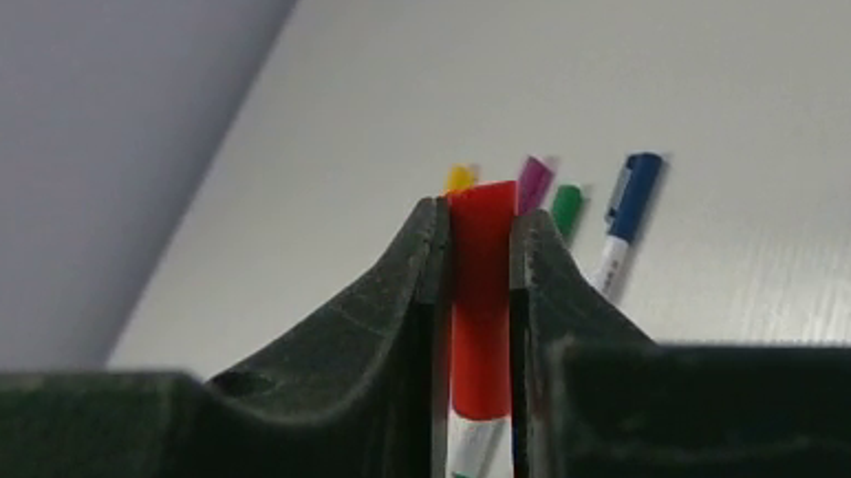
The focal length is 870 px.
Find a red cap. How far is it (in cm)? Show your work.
Pixel: (481, 210)
Edges: (481, 186), (481, 419)
Apparent size = 419 − 186 = 233 px
Real size ≈ 4.1 cm
Distance = focal length × real size / apparent size = 870 × 4.1 / 233 = 15.3 cm
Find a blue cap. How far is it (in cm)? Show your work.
Pixel: (633, 188)
Edges: (616, 236), (648, 153)
Apparent size = √((648 − 616)² + (236 − 153)²) = 89 px
Real size ≈ 3.8 cm
Distance = focal length × real size / apparent size = 870 × 3.8 / 89 = 37.1 cm
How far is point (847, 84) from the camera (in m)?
0.331
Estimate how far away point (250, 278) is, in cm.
60.2
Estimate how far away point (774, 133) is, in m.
0.343
